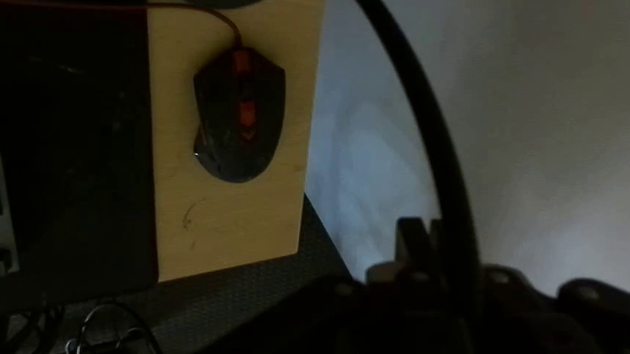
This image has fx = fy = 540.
farther from lens, point [263, 15] or point [241, 204]: point [241, 204]
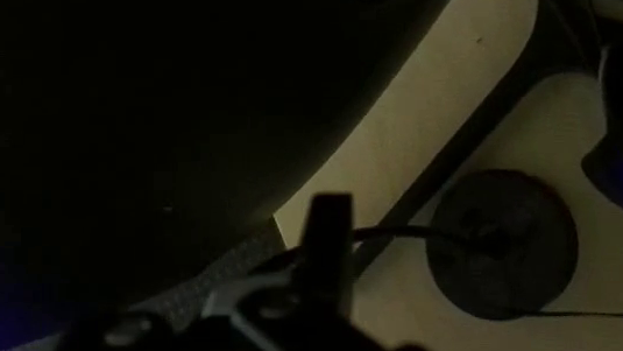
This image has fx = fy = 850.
farther from lens, the monitor at [71, 30] or point [387, 19]: point [387, 19]
